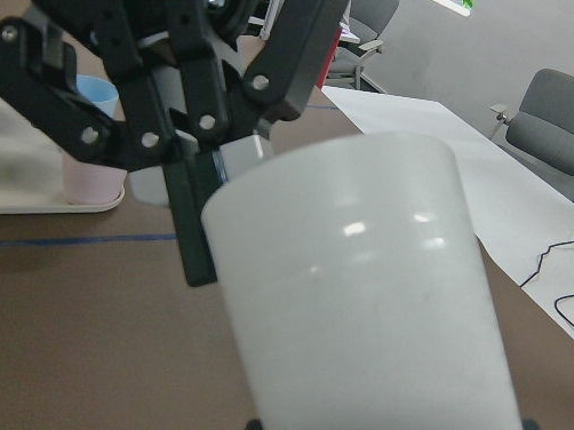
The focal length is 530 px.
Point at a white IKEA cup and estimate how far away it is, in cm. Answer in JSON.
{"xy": [353, 281], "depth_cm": 11.3}
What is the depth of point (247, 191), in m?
0.123
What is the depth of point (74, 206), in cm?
57.5
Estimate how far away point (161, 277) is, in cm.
53.8
